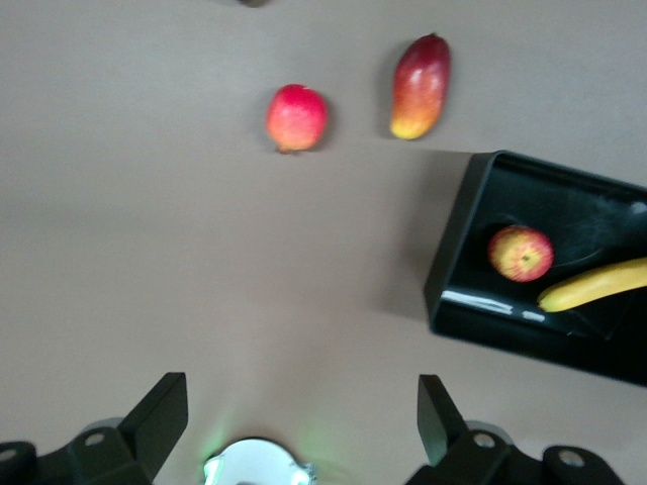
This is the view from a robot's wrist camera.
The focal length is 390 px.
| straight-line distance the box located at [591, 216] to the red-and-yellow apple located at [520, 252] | 143 millimeters. |
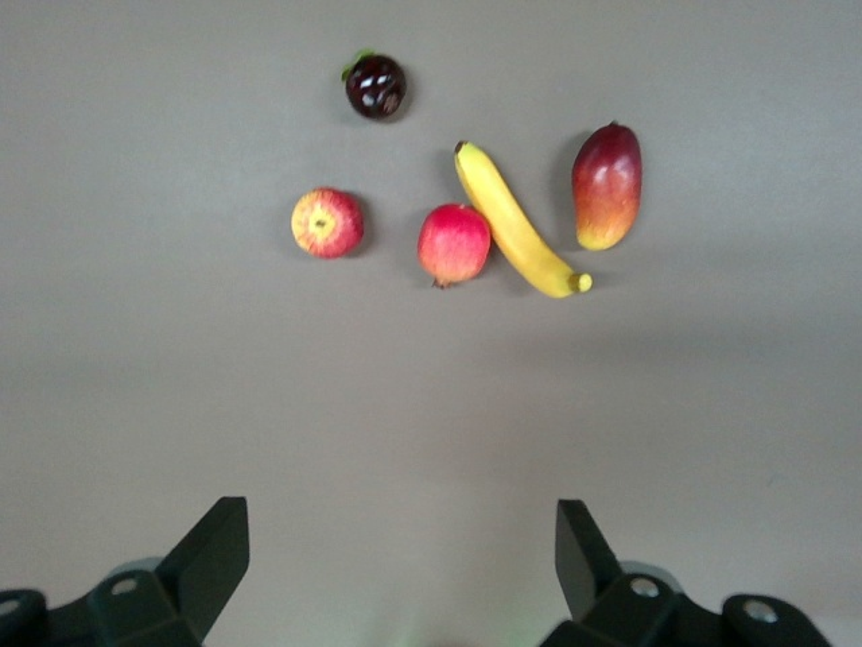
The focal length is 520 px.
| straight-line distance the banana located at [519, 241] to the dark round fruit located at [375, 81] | 210 millimeters. |
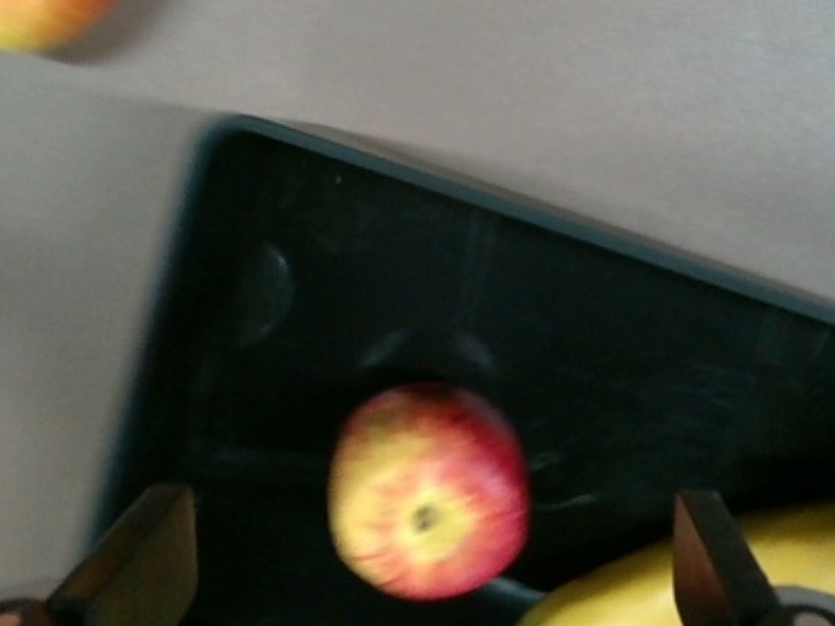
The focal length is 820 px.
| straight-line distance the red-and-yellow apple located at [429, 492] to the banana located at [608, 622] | 103 millimeters. |
